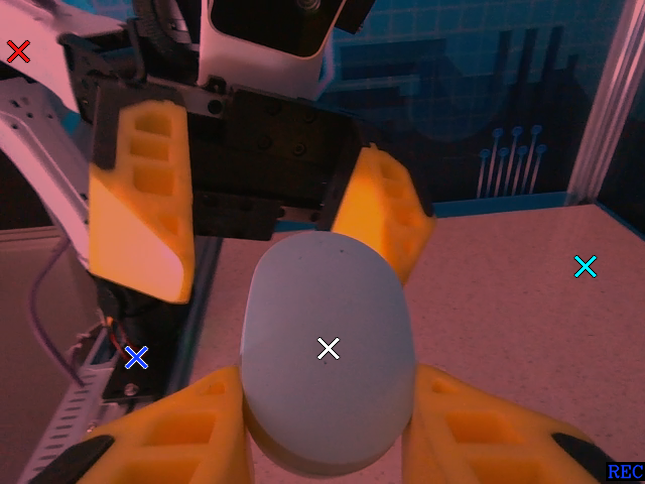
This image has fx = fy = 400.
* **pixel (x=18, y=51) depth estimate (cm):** 29.4
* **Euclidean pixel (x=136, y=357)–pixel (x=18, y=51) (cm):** 33.2
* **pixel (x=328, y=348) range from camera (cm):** 8.6
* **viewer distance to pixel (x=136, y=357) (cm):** 47.2
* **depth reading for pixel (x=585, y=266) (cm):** 59.7
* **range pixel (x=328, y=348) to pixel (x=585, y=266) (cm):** 64.8
